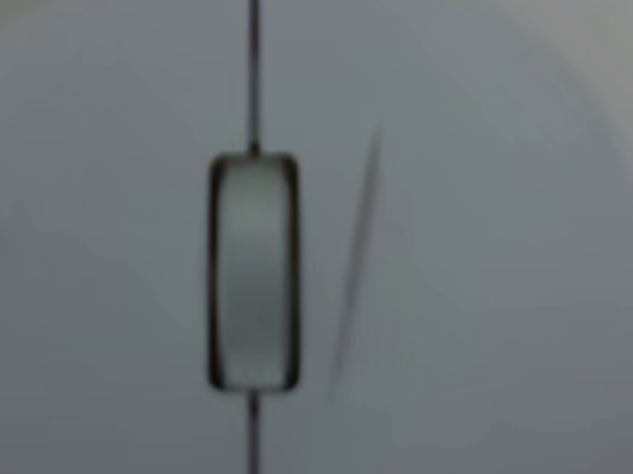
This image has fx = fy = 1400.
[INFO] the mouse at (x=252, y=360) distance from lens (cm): 9
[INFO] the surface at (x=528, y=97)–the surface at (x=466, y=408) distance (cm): 2
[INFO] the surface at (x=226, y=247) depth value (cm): 9
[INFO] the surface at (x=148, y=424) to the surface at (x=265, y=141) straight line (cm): 2
